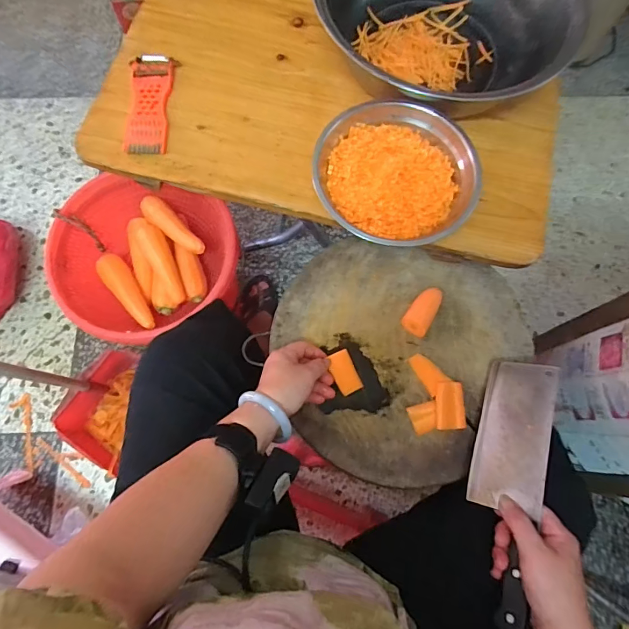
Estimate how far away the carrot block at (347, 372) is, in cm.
57.0
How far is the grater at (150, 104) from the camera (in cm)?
61.4
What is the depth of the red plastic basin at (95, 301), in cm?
83.5
